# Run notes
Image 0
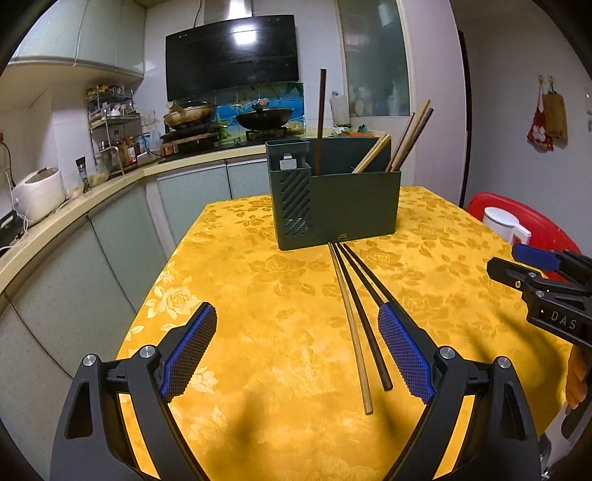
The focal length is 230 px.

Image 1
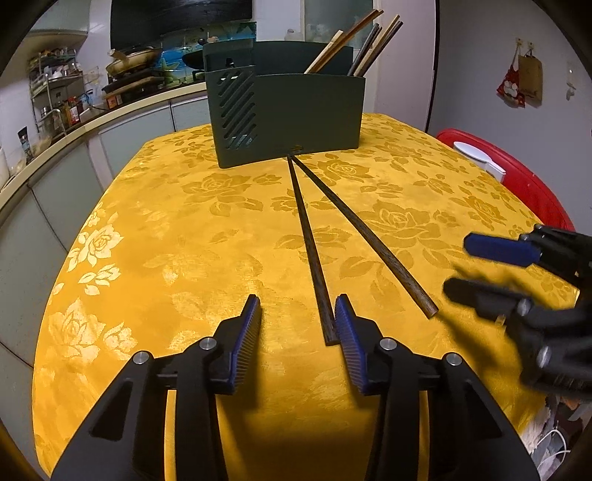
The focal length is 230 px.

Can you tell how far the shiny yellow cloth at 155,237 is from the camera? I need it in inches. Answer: around 7.0 in
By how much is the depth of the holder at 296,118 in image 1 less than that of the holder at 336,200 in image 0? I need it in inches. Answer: 3.0 in
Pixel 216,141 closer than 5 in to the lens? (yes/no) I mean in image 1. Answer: no
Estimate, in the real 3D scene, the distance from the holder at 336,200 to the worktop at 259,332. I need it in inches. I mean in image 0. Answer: around 8.5 in
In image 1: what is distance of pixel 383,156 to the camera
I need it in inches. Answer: around 11.7 in
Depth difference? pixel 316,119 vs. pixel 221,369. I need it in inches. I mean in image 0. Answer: around 47.5 in
